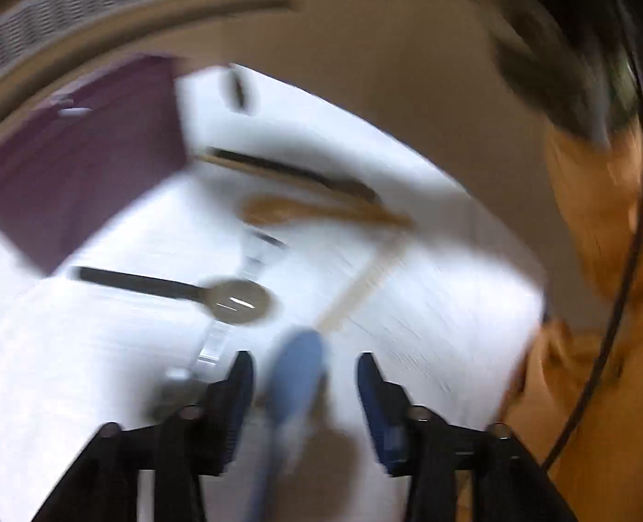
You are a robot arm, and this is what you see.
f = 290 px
How far does the surface at (454, 384) lie from the point of view of this shot?
It's about 7.1 inches away.

How far does the blue plastic spoon at (289, 410) lie from the point of view of this shot?
It's 5.7 inches away.

From the camera, how far is the brown wooden spoon at (302, 209)?
About 8.9 inches from the camera.

What depth does the camera see the silvery bowl at (239, 302) at?
About 7.1 inches from the camera.

Report the depth value at the surface at (146, 229).
The depth is 7.6 inches.

Of the two, the surface at (222, 215) and the surface at (206, 414), which one is farther back?
The surface at (222, 215) is the farther one.

